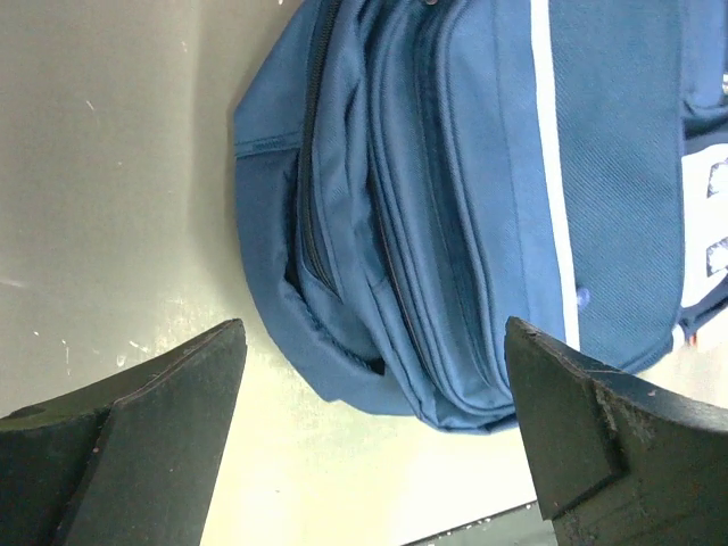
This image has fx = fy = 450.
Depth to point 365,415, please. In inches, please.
It's 12.5 in away.
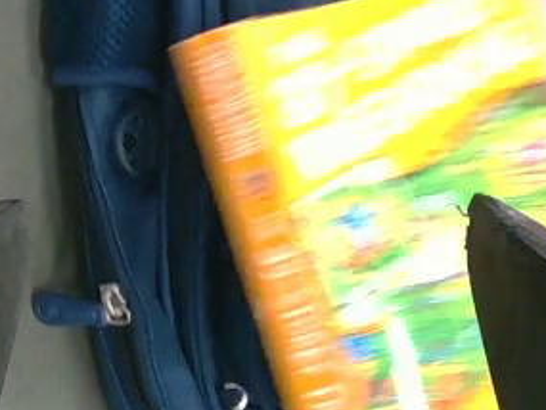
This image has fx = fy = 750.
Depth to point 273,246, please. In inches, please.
It's 10.0 in away.
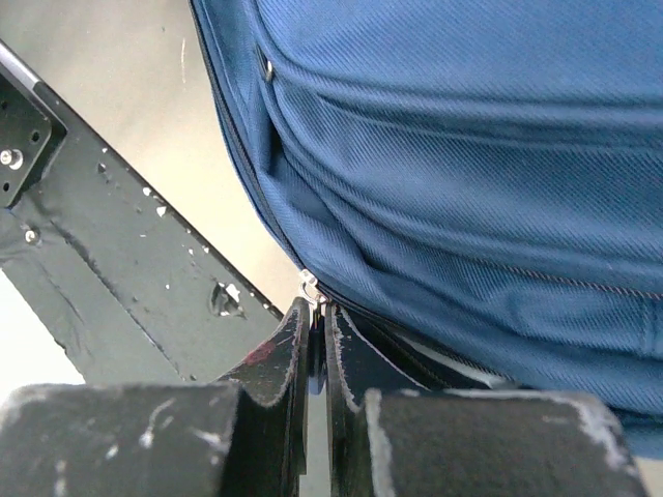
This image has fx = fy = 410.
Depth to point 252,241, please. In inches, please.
It's 8.5 in away.
